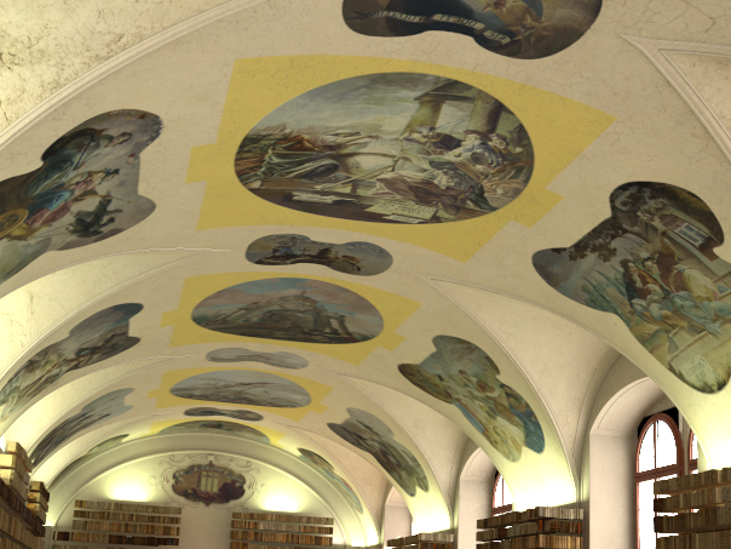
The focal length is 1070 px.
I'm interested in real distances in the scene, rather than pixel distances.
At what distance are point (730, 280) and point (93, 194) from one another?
7963 millimetres

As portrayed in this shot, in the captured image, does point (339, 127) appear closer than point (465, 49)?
No

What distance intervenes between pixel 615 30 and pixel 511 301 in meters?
8.00

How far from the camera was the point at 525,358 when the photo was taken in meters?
19.4

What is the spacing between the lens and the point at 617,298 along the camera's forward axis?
15.5 m

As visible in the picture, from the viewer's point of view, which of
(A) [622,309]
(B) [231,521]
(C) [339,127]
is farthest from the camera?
(B) [231,521]

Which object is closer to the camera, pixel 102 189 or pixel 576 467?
pixel 102 189

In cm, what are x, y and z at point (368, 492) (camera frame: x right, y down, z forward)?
(10, 709, 3456)

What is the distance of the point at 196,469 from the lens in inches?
1402

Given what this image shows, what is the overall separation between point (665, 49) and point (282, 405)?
21027mm

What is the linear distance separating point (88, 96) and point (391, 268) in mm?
8129

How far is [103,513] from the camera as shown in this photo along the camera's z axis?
33.7m

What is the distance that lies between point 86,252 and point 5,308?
3131 mm

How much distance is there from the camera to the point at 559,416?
1992 centimetres

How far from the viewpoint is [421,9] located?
10.7m

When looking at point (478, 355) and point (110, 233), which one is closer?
point (110, 233)

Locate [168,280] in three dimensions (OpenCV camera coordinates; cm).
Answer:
(-336, 11, 1832)

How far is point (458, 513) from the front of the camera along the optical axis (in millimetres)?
27068

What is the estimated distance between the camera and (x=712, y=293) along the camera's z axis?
547 inches

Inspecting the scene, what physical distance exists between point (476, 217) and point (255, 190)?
314cm

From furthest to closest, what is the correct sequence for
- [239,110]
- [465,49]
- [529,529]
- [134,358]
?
[134,358]
[529,529]
[239,110]
[465,49]

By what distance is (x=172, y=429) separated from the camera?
35.2 m

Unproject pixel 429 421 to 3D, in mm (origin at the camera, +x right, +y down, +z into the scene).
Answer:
(1587, 3656, 26609)
